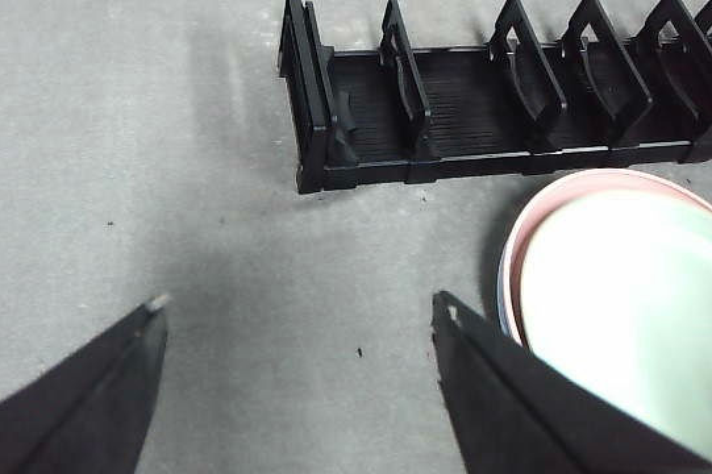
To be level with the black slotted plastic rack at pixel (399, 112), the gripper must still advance 33.2 cm.
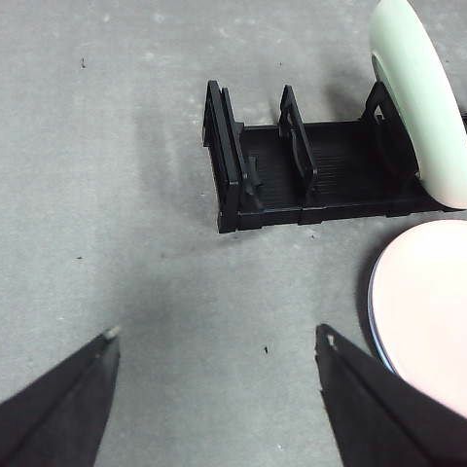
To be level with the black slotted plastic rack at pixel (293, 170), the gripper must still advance 32.6 cm.
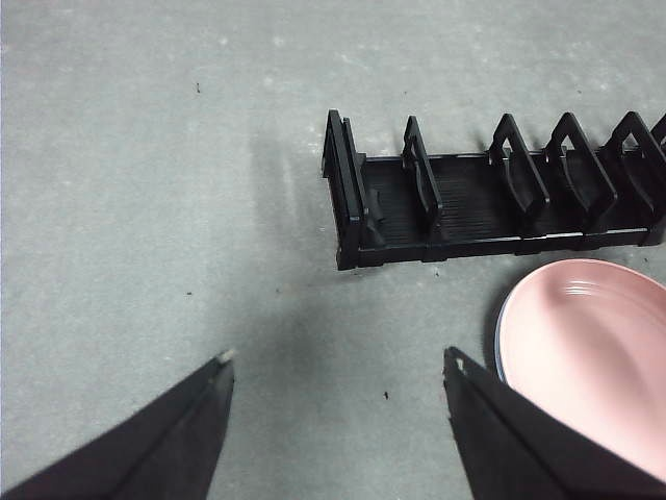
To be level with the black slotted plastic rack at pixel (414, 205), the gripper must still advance 33.7 cm.
